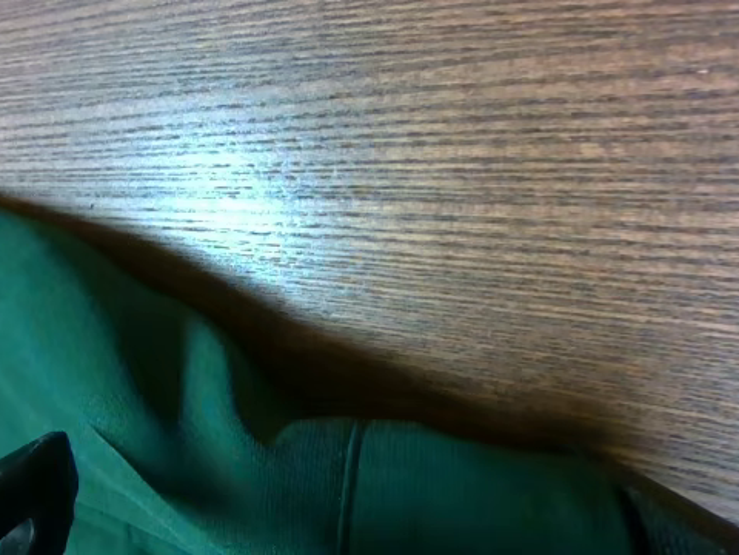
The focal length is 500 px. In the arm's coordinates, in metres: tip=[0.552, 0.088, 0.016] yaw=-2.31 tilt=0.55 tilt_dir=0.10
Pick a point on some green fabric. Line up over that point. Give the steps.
Green fabric: pixel (5, 344)
Going straight down, the gripper lands at: (337, 442)
Gap right in the image ≈ -0.114 m
Gap up in the image ≈ 0.008 m
Image right, in the arm's axes = (cos(yaw), sin(yaw)) = (cos(-2.31), sin(-2.31)) = (-0.674, -0.739)
Image up, in the arm's axes = (-sin(yaw), cos(yaw)) = (0.739, -0.674)
Move = gap right · image right + gap up · image up = -0.114 · (-0.674, -0.739) + 0.008 · (0.739, -0.674) = (0.083, 0.079) m
Target = tip + move = (0.552, 0.088) + (0.083, 0.079) = (0.635, 0.167) m
Distance to move = √(0.083² + 0.079²) = 0.115 m
Lined up to begin with (within 0.02 m)? 0.115 ≥ 0.02, so no
